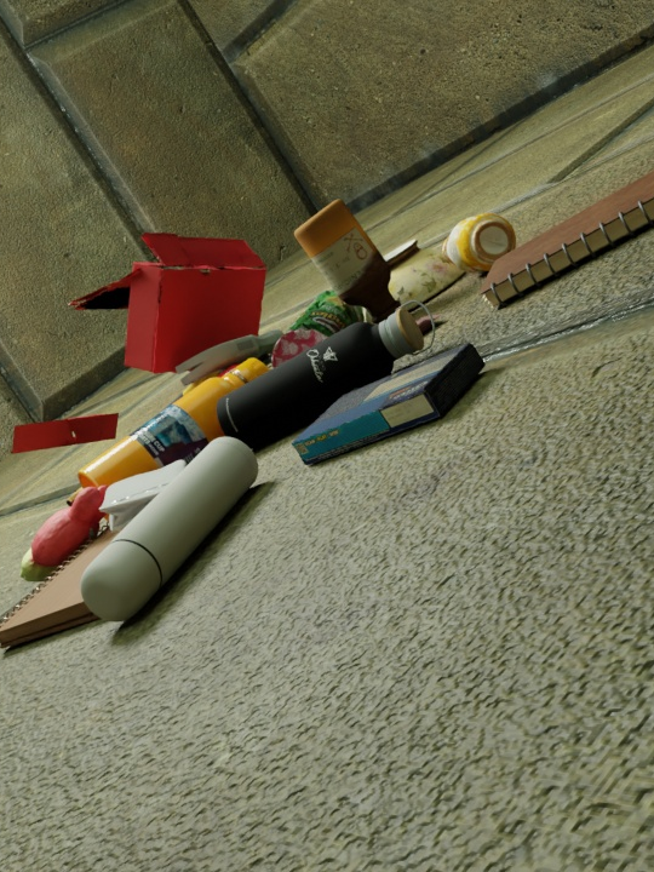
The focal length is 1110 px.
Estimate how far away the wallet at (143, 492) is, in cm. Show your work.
Edges: (110, 529), (184, 460)
True size across the line of sight ≈ 9.3 cm
Size in pixels = √((184 - 110)² + (529 - 460)²) = 101 px
Distance = focal length · true size / size in pixels = 1110 · 9.3 / 101 = 102.2 cm
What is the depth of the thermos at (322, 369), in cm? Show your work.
Edges: (225, 435), (417, 323)
True size across the line of sight ≈ 21.4 cm
Size in pixels = √((417 - 225)² + (435 - 323)²) = 222 px
Distance = focal length · true size / size in pixels = 1110 · 21.4 / 222 = 107.0 cm
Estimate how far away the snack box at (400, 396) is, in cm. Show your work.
Edges: (295, 448), (484, 367)
True size across the line of sight ≈ 16.4 cm
Size in pixels = √((484 - 295)² + (448 - 367)²) = 206 px
Distance = focal length · true size / size in pixels = 1110 · 16.4 / 206 = 88.4 cm
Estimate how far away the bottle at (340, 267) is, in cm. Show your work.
Edges: (315, 213), (389, 314)
True size across the line of sight ≈ 14.5 cm
Size in pixels = √((389 - 315)² + (314 - 213)²) = 125 px
Distance = focal length · true size / size in pixels = 1110 · 14.5 / 125 = 128.8 cm
